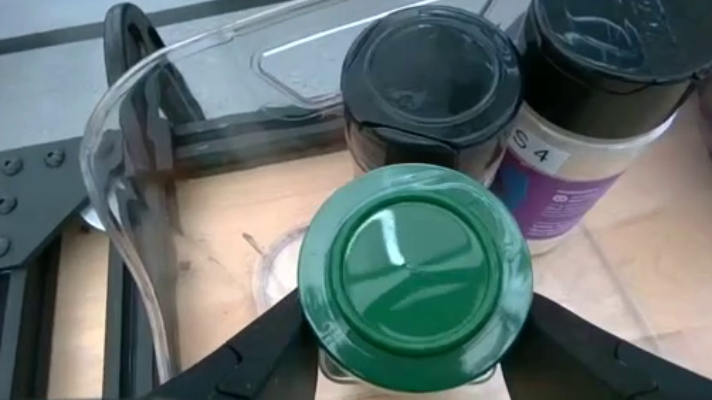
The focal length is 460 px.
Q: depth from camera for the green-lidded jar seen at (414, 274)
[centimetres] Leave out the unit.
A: 8
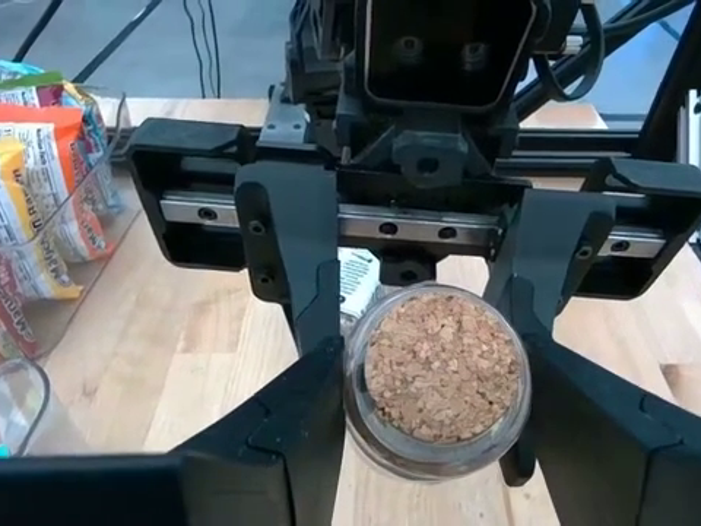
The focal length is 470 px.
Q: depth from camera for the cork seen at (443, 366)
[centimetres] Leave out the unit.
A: 9
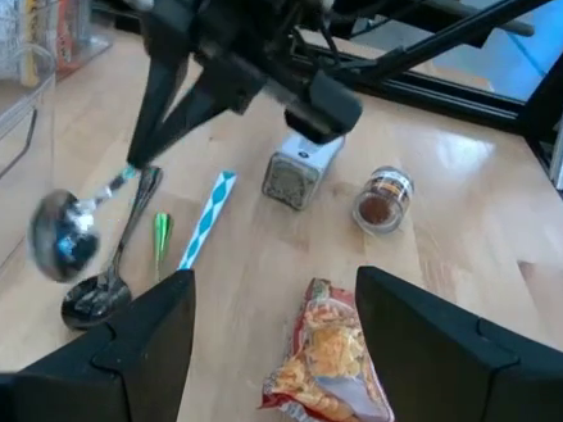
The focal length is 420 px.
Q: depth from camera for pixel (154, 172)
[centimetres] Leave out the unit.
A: 35
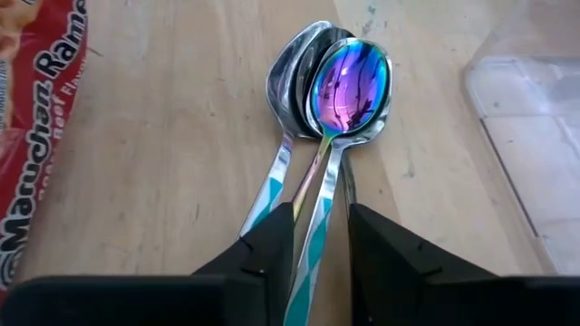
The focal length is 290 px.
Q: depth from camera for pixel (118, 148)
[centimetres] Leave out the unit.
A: 10
